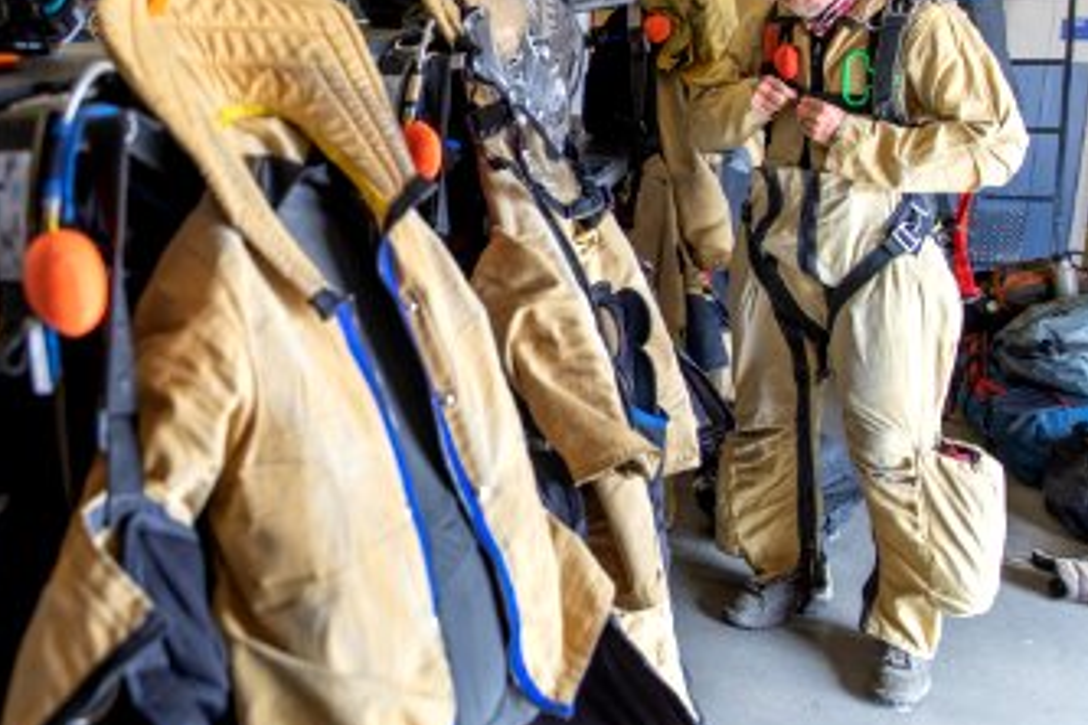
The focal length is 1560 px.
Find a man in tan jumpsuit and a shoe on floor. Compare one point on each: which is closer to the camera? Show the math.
Man in tan jumpsuit: at (831, 236), depth ≈ 319.0 cm
Shoe on floor: at (769, 602), depth ≈ 351.5 cm
Depths: 319.0 < 351.5
Closer: man in tan jumpsuit
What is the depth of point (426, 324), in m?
2.014
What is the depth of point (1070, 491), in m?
3.925
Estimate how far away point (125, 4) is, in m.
1.842
